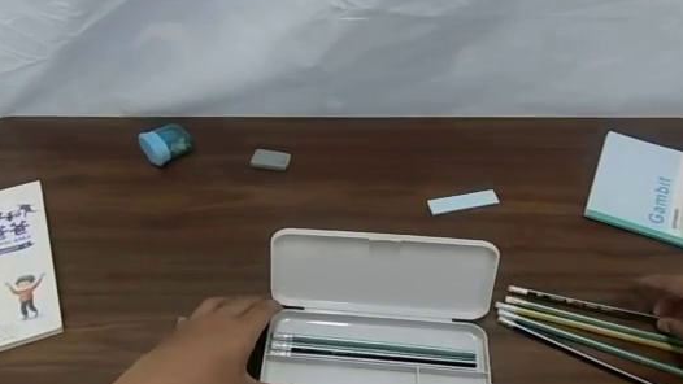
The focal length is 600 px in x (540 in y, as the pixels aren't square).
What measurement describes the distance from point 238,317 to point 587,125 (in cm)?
50.2

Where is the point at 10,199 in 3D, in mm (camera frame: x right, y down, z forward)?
(-374, 9, 656)

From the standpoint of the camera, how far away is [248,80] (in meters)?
0.690

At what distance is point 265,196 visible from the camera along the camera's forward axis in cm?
68.1

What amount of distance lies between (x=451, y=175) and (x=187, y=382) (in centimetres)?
40.5

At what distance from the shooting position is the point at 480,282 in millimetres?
552

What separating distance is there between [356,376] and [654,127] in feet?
1.645

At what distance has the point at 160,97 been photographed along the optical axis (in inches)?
28.66

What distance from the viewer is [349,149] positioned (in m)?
0.731

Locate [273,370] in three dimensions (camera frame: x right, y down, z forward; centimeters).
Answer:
(-6.2, 18.0, 54.7)

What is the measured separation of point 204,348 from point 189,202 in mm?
259

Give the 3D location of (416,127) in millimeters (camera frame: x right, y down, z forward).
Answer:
(91, -89, 746)

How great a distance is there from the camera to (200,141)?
0.730 meters

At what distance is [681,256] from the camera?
2.089 ft

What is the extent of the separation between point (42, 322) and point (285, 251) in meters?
0.253

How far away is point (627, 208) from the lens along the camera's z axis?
0.669 meters

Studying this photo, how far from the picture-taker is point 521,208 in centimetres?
66.9
